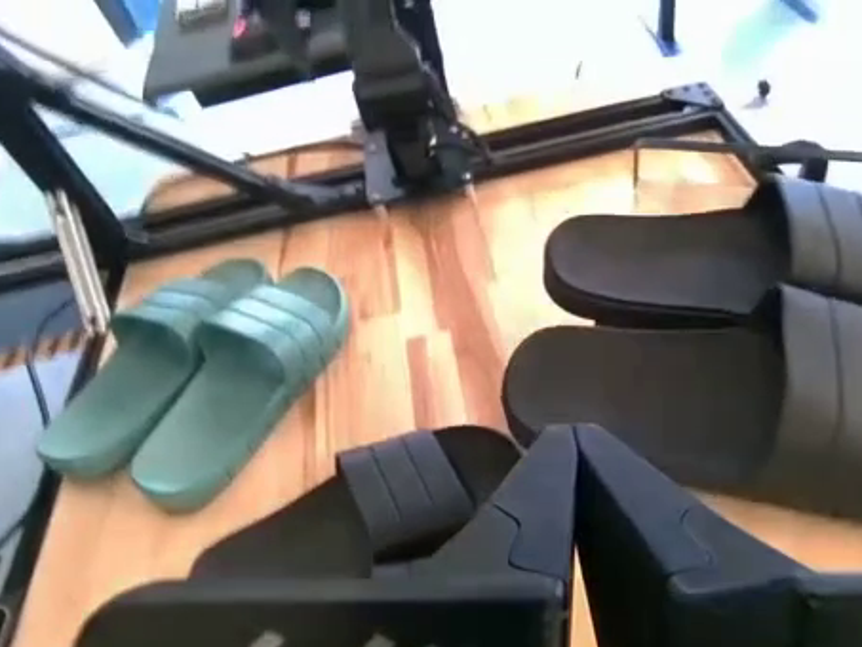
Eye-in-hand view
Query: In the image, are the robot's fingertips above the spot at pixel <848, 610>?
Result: yes
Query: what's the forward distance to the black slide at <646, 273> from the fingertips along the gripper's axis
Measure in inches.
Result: ~10 in
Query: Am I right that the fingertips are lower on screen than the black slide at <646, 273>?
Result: yes
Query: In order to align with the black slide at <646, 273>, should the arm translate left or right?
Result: right
